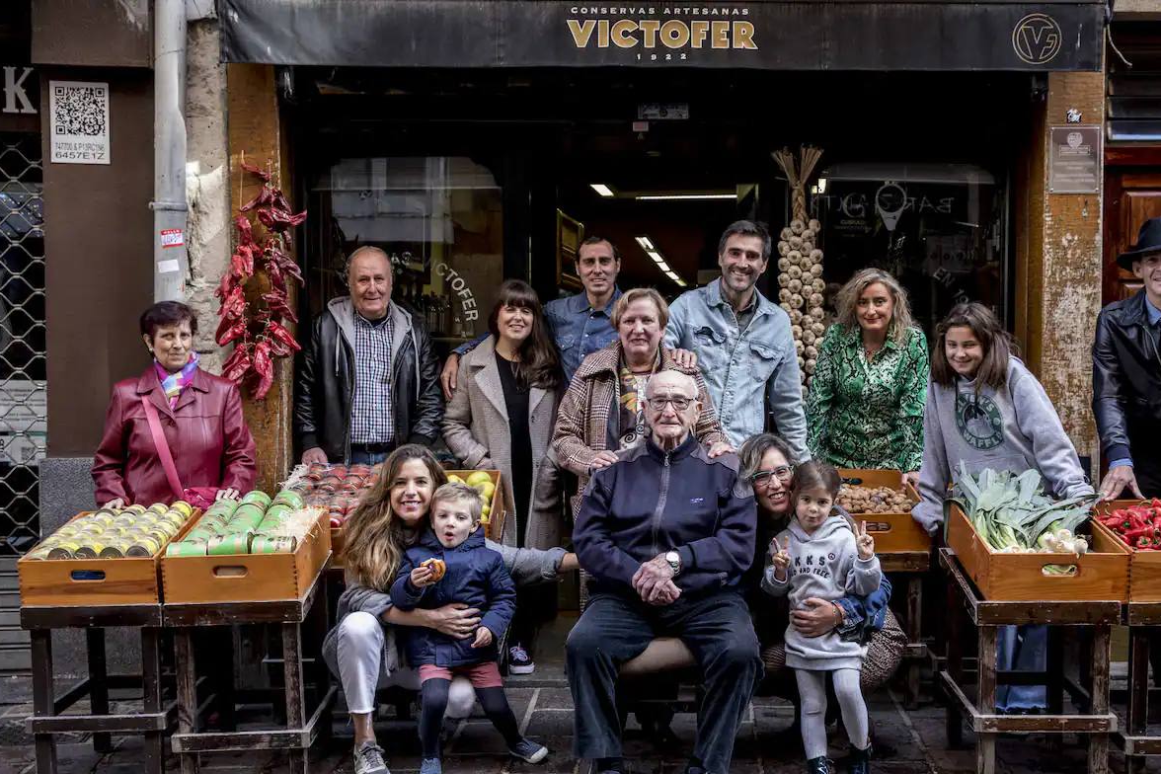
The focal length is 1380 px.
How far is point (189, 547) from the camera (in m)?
5.508
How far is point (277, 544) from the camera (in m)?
5.543
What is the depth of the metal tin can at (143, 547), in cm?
549.6
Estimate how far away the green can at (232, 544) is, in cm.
552.7
